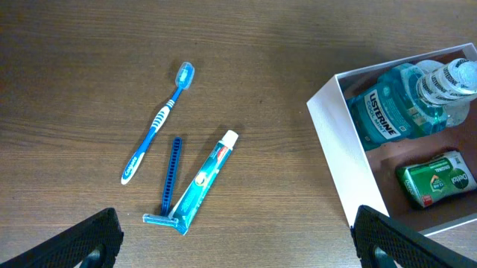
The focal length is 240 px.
Query: What's the remaining forward stroke to the blue toothbrush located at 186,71?
Result: That'd be 27.1 cm.
Query: How far is the toothpaste tube located at 184,211 in front of your fingers, counting only the direction they point?
Result: That'd be 16.0 cm.
Query: Is the blue toothbrush within 5 cm of the gripper's line of approach?
Result: No
Query: quick check: the mouthwash bottle left or right of the tool tip
Result: Going by the photo, right.
Query: How far must you still advance to be level with the mouthwash bottle?
Result: 14.7 cm in the pointing direction.
